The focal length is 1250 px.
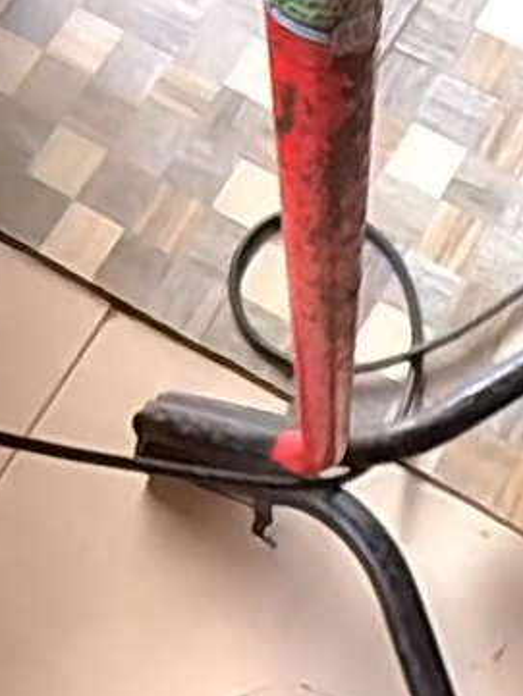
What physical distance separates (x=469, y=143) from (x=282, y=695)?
57.9cm

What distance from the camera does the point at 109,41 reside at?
4.507ft

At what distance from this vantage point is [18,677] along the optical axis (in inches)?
47.99

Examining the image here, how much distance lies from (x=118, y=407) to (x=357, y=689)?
348 millimetres

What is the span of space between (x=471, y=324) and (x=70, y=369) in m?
0.41

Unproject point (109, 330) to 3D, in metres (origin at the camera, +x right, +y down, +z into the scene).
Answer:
(-0.154, -0.019, 1.288)

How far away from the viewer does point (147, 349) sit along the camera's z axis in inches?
50.49

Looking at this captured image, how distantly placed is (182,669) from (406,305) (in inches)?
15.87

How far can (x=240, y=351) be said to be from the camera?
4.179ft

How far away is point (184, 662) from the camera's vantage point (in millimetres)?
1202

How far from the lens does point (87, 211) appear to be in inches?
51.92

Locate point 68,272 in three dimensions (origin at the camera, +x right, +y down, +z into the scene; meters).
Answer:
(-0.198, -0.079, 1.306)

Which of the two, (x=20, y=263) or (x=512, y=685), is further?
(x=20, y=263)

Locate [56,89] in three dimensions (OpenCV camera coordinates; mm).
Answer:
(-224, -283, 1362)

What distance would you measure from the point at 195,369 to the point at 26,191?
0.874 feet

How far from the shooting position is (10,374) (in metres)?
1.28

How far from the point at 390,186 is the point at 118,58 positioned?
33.6cm

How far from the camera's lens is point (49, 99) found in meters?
1.36

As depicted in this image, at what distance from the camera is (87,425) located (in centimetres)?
125.6
